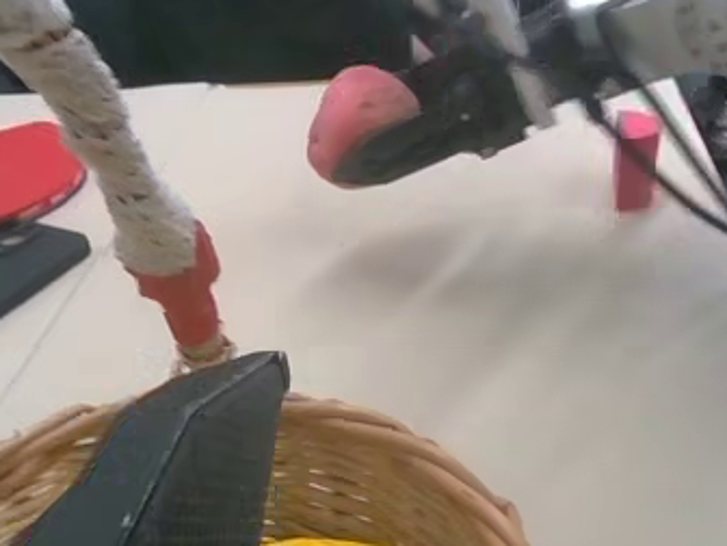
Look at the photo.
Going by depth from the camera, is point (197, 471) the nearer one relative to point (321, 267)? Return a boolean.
True
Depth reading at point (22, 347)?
Approximately 49.5 cm.
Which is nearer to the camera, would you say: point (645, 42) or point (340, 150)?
Going with point (645, 42).
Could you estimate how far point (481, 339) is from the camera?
Around 44.0 cm.
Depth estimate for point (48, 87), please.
Estimated at 17.4 cm.
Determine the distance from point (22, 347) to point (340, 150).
I get 20.6 cm.
